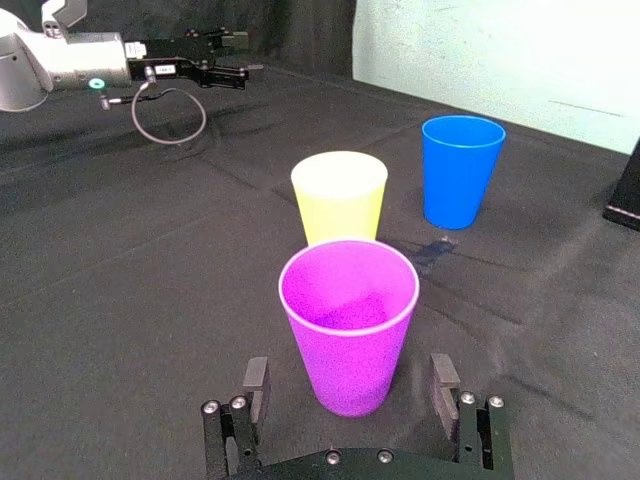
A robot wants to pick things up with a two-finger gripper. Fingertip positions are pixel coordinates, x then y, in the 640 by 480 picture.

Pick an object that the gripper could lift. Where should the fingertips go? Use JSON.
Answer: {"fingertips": [[263, 322], [434, 321]]}

